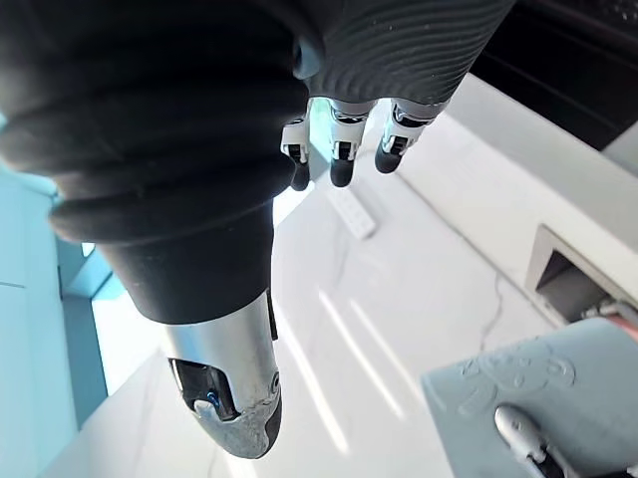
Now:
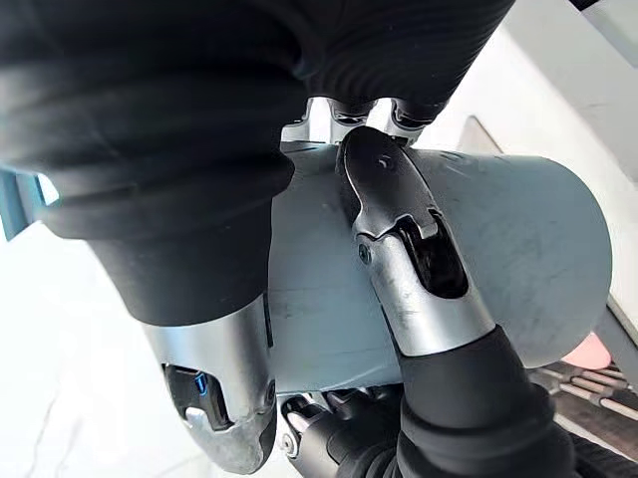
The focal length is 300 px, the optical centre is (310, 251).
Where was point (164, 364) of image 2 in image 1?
on the gripper
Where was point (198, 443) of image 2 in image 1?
on the gripper
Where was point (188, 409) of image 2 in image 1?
on the gripper
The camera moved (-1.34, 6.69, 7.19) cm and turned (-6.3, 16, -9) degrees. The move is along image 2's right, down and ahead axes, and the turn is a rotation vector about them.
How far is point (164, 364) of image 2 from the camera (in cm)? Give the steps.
In image 1: it moves with the camera, so can't triangulate
Depth by eye ≈ 6.9 cm
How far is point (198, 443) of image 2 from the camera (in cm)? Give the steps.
In image 1: it moves with the camera, so can't triangulate
Depth by eye ≈ 7.1 cm
